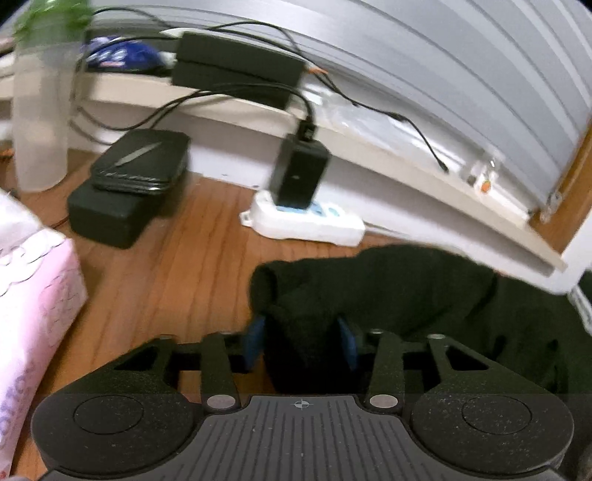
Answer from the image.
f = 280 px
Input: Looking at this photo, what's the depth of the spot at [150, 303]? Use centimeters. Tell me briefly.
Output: The spot at [150, 303] has a depth from the camera of 16.8 centimeters.
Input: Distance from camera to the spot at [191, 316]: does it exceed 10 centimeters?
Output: Yes
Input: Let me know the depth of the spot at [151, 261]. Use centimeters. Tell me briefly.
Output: From the viewpoint of this photo, the spot at [151, 261] is 19.4 centimeters away.
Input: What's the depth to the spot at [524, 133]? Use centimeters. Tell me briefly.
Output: The z-distance from the camera to the spot at [524, 133] is 37.4 centimeters.
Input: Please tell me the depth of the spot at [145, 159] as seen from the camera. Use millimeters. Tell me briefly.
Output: Measured from the camera, the spot at [145, 159] is 200 millimeters away.
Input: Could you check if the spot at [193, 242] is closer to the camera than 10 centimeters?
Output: No
